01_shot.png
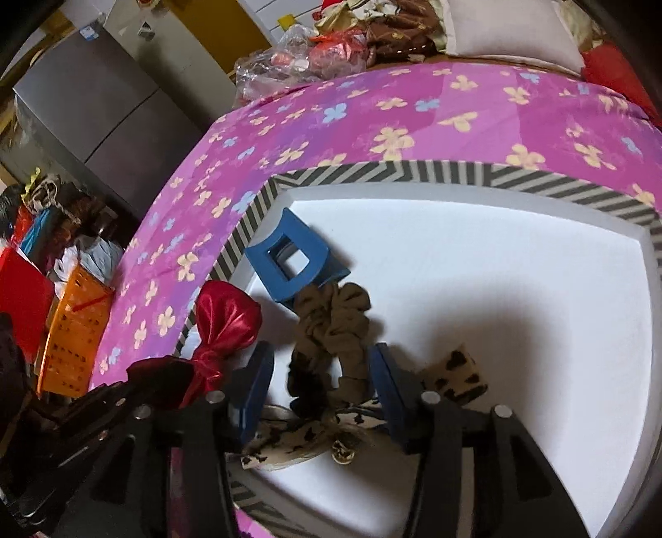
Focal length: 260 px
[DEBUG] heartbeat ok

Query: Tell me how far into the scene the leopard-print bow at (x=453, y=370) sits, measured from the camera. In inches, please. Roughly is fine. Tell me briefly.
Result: The depth is 4 inches.
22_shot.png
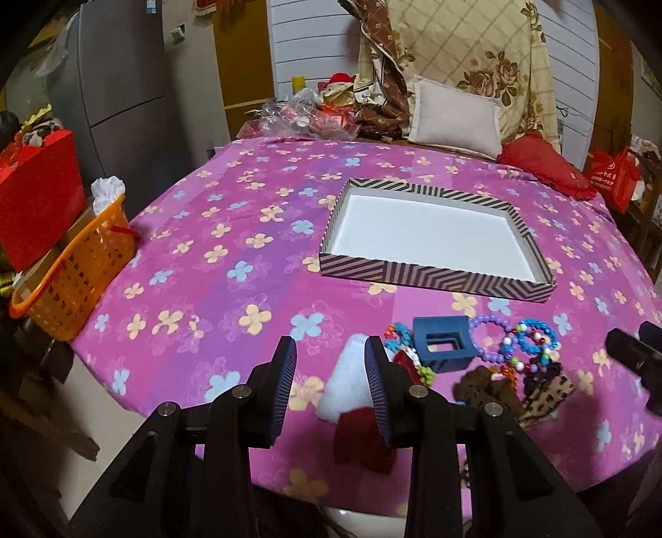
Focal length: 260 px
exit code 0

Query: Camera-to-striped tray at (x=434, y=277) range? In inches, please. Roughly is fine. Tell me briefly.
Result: Around 11 inches.
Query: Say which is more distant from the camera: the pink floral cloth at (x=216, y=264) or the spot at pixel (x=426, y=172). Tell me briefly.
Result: It's the spot at pixel (x=426, y=172).
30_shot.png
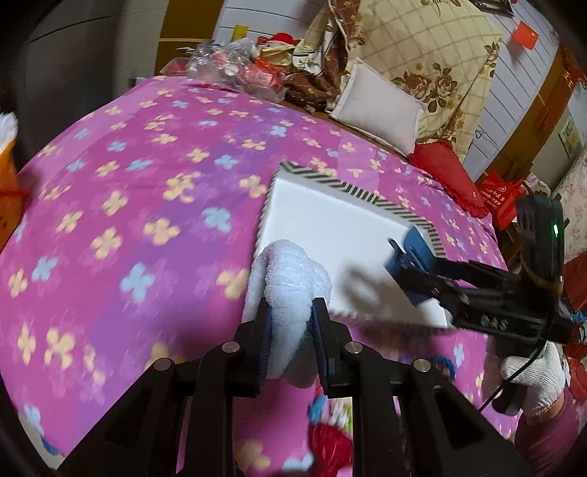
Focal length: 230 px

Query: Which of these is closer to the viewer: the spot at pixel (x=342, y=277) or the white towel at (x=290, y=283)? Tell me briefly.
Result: I'd say the white towel at (x=290, y=283).
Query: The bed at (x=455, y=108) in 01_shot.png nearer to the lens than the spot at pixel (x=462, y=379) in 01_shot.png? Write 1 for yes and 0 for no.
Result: 0
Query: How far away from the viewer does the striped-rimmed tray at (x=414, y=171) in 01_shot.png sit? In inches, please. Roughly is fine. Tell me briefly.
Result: Around 6 inches.
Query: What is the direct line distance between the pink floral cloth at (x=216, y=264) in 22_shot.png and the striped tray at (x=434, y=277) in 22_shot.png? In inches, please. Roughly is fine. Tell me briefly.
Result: Estimated: 12 inches.
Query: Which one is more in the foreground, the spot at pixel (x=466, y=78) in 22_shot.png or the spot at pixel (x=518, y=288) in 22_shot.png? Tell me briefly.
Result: Looks like the spot at pixel (x=518, y=288) in 22_shot.png.
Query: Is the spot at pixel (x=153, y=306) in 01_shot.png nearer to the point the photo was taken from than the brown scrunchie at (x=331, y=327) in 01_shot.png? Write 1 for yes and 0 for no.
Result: 0
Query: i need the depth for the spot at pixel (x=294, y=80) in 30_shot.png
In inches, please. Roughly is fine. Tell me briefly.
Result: Maybe 28 inches.
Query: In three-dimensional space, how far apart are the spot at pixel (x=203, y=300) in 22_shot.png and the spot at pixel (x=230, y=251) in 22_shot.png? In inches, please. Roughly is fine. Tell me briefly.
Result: About 4 inches apart.
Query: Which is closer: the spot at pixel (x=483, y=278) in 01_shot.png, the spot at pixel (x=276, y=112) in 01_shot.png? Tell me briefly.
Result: Pretty sure it's the spot at pixel (x=483, y=278) in 01_shot.png.
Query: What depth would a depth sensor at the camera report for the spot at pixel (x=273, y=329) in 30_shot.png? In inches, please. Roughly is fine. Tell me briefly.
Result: It's roughly 4 inches from the lens.
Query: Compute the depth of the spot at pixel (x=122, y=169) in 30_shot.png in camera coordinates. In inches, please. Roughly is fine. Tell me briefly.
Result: Looks like 10 inches.
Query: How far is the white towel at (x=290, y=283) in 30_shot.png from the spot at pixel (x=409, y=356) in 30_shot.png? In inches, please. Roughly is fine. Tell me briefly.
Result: About 9 inches, straight-line.
